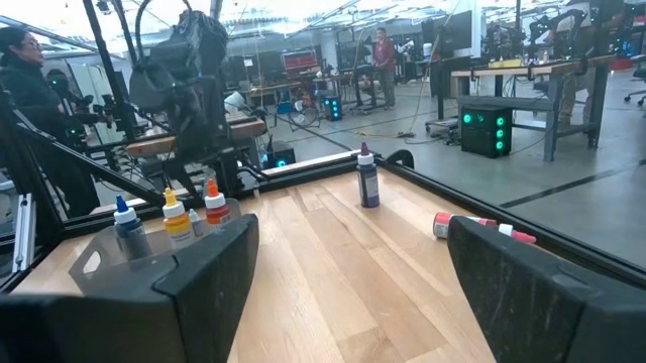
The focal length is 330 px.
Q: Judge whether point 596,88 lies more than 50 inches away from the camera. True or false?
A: true
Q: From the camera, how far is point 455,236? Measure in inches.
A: roughly 4.0 inches
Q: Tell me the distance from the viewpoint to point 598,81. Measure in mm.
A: roughly 2870 millimetres
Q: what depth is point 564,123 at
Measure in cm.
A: roughly 317.0 centimetres
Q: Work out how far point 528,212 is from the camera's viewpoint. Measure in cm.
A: roughly 207.7 centimetres
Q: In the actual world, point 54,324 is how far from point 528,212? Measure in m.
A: roughly 2.456 metres
